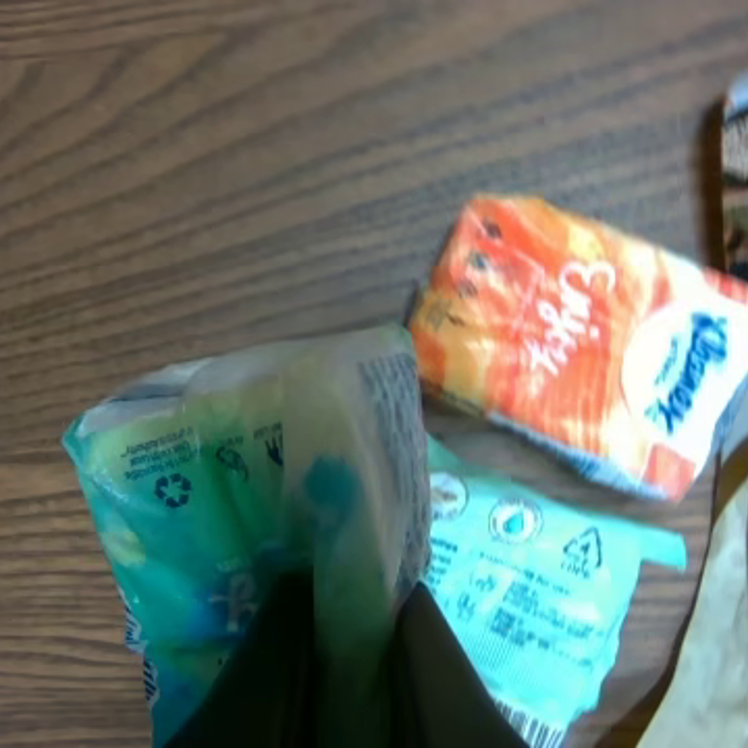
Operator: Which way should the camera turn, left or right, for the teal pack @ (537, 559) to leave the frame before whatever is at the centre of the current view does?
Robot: left
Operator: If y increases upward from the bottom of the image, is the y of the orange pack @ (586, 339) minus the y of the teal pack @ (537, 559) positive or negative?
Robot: positive
